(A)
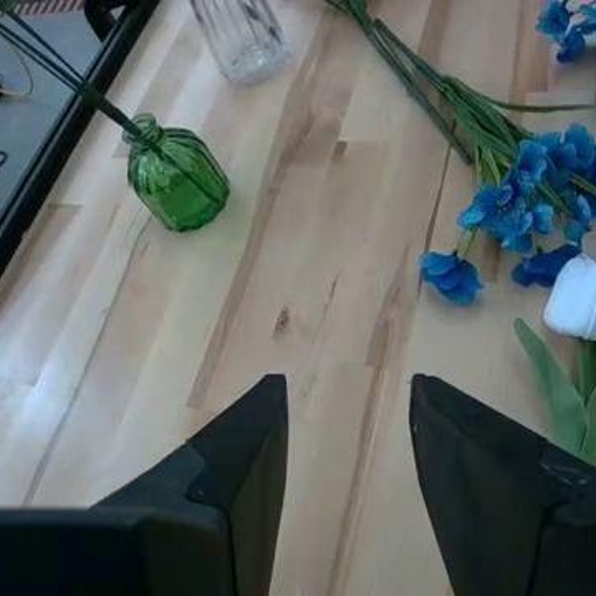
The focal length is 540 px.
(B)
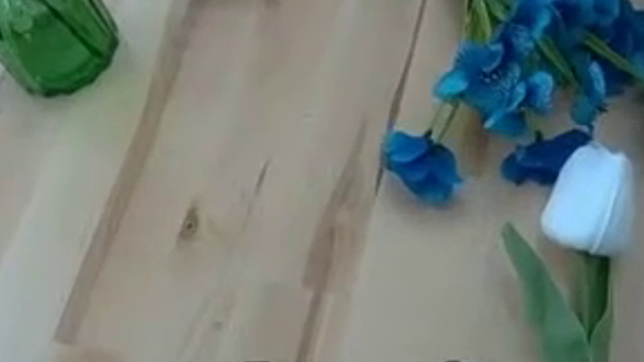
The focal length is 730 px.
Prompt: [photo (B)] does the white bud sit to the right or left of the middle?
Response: right

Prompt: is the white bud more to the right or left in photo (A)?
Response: right

